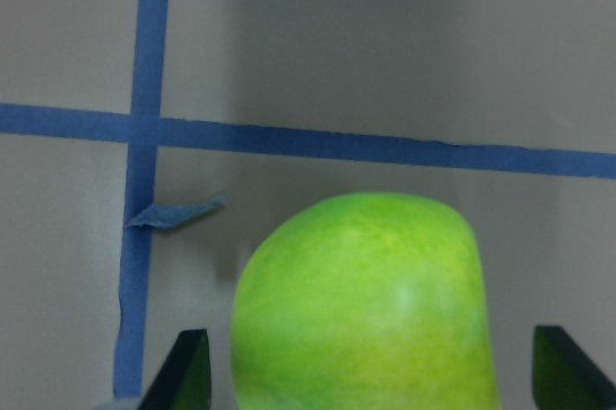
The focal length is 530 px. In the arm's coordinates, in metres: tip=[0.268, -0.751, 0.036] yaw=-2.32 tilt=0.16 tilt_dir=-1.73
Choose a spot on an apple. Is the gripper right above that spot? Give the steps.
Apple: at (365, 313)
Going straight down, the gripper lands at: (367, 339)
Offset right in the image ~ -0.008 m
Offset up in the image ~ 0.021 m
Image right, in the arm's axes = (cos(yaw), sin(yaw)) = (cos(-2.32), sin(-2.32)) = (-0.681, -0.732)
Image up, in the arm's axes = (-sin(yaw), cos(yaw)) = (0.732, -0.681)
Move = offset right * image right + offset up * image up = -0.008 * (-0.681, -0.732) + 0.021 * (0.732, -0.681) = (0.021, -0.008) m
Target = tip + move = (0.268, -0.751) + (0.021, -0.008) = (0.289, -0.759) m
Length of the move = sqrt(0.021**2 + (-0.008)**2) = 0.022 m
Lined up (within 0.02 m)? 0.022 >= 0.02, so no
